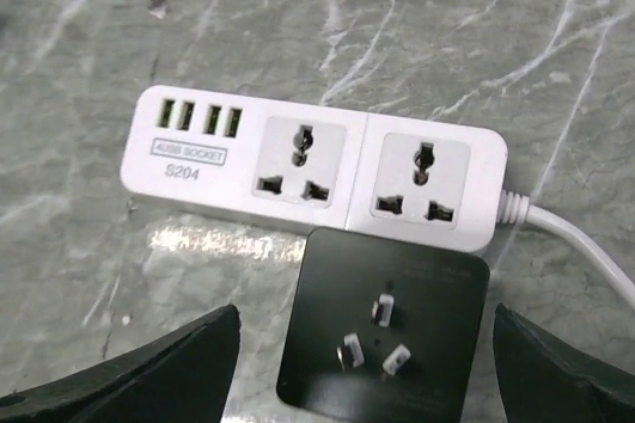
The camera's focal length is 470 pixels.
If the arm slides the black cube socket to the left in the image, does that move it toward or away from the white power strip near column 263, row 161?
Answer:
toward
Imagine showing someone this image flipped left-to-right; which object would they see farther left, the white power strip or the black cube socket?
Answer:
the black cube socket
